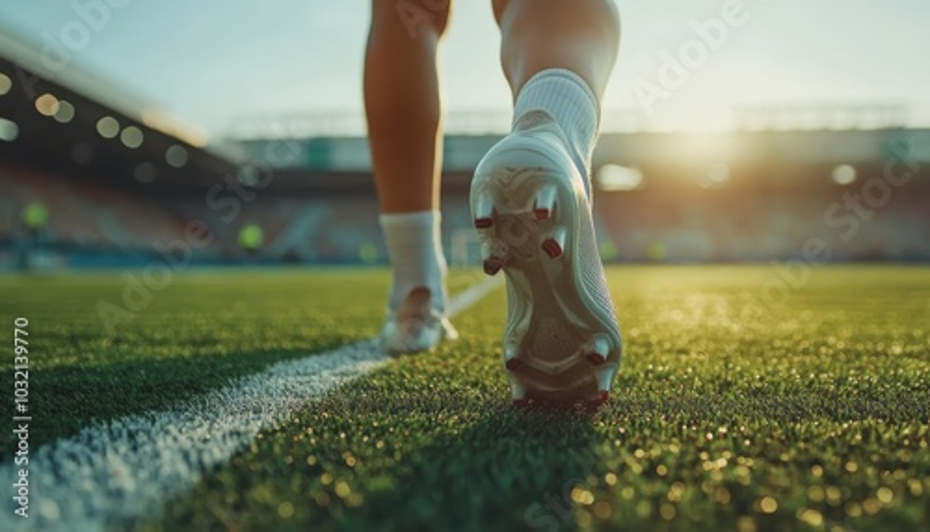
How wide does the white shoe @ column 545, row 268 measure? I need it in millimeters. No need to be exact. Leave out the unit.
Answer: 91
Does the white sock @ column 564, row 112 have a width larger than 40 millimetres? (Y/N)
Answer: Y
Could you estimate how far the white shoe @ column 545, row 268 is from the camera? I need it in millimeters. No need to be exact. Leave out the unit.
Answer: 936
